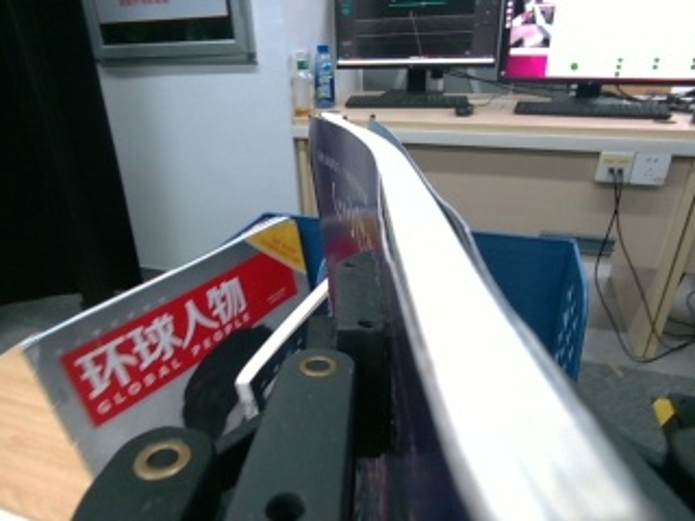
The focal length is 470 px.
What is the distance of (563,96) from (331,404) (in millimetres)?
1832

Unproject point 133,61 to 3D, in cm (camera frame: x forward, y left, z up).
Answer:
(162.6, 73.9, 68.8)

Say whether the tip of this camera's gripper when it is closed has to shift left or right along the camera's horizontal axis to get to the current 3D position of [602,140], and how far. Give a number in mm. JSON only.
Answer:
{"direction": "right", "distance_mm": 692}

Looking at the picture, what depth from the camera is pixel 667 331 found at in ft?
5.357

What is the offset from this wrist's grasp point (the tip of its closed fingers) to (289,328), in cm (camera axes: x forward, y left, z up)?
(15.7, 4.2, -3.2)

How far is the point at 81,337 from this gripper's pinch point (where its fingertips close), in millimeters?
232

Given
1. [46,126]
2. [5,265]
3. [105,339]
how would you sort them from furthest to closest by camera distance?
1. [5,265]
2. [46,126]
3. [105,339]

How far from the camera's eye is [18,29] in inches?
52.32

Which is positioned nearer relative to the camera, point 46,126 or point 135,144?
point 46,126

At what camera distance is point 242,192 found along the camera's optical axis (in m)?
1.723

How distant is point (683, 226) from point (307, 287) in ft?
4.440

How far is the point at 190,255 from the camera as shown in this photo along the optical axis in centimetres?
194.6

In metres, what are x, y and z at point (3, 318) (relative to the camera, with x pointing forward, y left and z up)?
(1.864, 1.365, -0.229)

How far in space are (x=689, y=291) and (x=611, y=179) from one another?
1.923 ft

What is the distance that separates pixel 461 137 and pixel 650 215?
0.586 meters

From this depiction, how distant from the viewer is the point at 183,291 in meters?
0.318

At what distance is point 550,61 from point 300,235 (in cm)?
151.2

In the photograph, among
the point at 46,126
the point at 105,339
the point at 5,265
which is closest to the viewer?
the point at 105,339

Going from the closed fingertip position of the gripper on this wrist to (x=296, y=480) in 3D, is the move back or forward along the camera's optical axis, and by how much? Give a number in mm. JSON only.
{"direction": "back", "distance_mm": 59}

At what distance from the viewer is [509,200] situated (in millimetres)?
1444

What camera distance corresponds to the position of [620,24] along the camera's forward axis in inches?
57.38

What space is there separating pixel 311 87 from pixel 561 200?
0.858 metres

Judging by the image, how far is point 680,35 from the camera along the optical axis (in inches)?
55.64

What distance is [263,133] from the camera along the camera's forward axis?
1.593 m

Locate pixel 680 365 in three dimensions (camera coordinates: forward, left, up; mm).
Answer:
(1514, -1084, -343)

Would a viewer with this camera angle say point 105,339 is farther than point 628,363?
No
